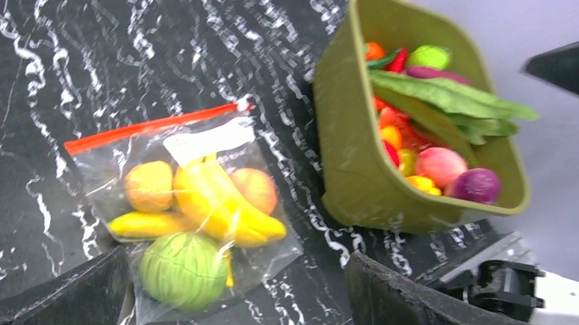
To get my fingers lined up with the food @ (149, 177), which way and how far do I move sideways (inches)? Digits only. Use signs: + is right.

-4.0

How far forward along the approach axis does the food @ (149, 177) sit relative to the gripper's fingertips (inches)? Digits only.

8.3

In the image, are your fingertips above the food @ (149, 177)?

no

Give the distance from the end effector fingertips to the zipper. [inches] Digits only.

14.5

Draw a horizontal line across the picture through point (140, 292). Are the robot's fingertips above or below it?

above

